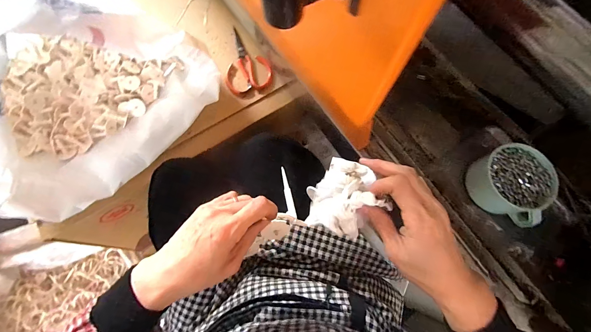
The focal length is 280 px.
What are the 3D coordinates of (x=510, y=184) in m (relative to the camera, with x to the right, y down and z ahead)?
(0.315, 0.028, 0.411)

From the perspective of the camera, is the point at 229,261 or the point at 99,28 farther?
the point at 99,28

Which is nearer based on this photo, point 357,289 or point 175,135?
point 357,289

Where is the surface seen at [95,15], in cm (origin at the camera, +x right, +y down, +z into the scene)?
(-29.4, -22.2, 41.3)

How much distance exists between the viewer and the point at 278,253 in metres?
0.460

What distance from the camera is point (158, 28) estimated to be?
48.9 centimetres

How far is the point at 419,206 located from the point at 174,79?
0.592 meters

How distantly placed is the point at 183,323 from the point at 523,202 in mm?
538

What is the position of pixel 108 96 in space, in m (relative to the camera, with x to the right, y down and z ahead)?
(-0.393, -0.147, 0.589)

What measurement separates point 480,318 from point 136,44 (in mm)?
597

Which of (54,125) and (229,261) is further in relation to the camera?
(54,125)

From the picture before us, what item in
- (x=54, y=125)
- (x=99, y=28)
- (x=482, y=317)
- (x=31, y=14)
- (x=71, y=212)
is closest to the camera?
(x=482, y=317)

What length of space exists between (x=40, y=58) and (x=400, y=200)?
732 millimetres

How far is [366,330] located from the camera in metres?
0.408

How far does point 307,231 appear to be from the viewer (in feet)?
1.510

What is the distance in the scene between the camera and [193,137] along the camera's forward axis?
0.605 m

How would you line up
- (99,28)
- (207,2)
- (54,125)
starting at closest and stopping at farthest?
(99,28) < (54,125) < (207,2)

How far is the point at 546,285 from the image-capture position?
436mm

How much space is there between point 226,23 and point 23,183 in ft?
1.734

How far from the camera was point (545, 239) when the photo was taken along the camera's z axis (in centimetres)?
44.4

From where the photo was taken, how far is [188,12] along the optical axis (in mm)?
680

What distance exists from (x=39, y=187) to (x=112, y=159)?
0.120m

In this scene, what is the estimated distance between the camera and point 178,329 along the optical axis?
0.438 m
